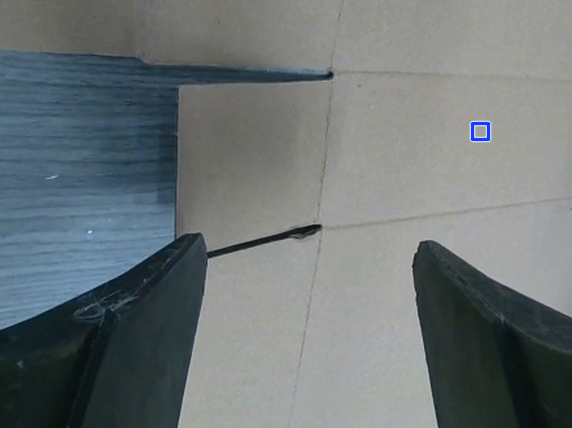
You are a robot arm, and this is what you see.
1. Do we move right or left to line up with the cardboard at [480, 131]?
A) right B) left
A
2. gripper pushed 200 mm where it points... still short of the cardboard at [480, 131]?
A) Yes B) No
B
